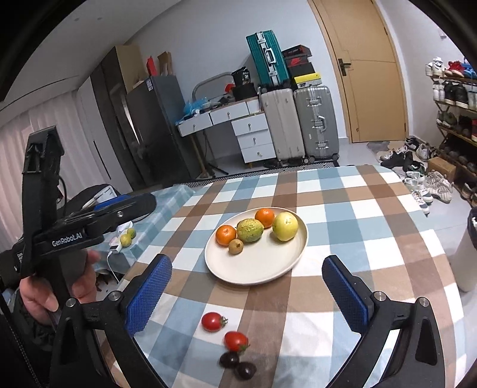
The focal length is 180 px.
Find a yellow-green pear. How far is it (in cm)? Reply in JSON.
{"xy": [285, 226], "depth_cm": 31.6}
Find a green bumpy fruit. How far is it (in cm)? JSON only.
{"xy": [250, 230], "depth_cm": 33.8}
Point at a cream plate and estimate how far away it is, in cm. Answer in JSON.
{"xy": [263, 263], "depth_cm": 31.0}
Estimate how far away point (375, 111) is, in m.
1.597
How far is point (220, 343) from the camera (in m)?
0.203
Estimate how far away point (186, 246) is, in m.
0.417
